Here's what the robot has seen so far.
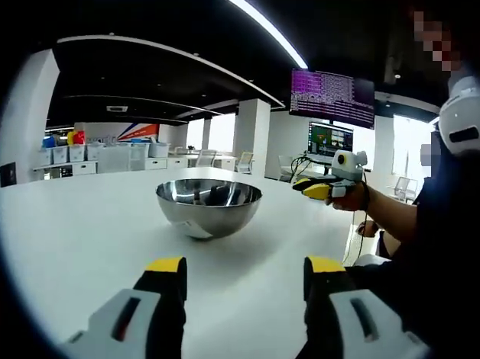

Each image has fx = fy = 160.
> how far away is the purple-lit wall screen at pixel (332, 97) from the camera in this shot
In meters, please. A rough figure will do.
0.8 metres.
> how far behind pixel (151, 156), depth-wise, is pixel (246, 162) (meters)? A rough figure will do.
1.5 metres.
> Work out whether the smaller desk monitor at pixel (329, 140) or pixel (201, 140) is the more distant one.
Pixel (201, 140).
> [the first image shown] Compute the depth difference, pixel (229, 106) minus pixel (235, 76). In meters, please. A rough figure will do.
2.1 metres.
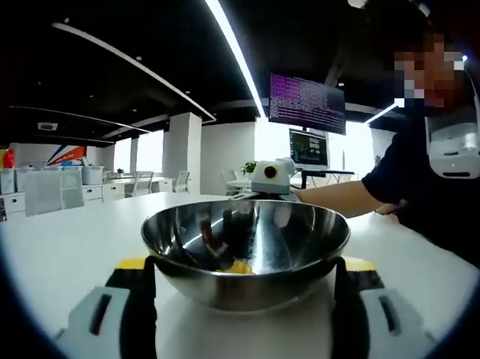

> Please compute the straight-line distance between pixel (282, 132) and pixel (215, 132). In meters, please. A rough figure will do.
2.1 metres.
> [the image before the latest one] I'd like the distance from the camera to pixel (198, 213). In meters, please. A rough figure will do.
0.2 metres.
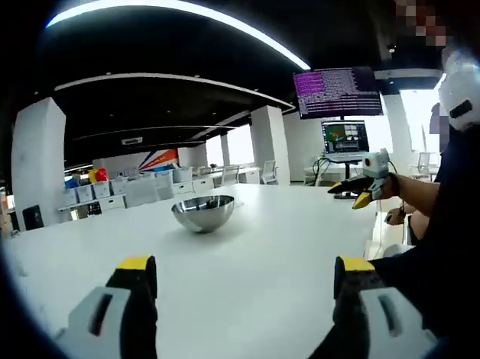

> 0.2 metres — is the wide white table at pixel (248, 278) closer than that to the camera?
No.
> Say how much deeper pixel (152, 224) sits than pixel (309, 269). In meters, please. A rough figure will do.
0.3 metres.
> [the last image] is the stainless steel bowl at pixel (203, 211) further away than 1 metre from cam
No.
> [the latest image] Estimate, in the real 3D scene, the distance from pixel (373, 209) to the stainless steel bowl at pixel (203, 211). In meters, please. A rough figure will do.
0.6 metres.
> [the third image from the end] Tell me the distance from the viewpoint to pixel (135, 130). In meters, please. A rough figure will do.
5.6 metres.
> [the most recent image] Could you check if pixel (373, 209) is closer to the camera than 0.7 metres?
Yes.
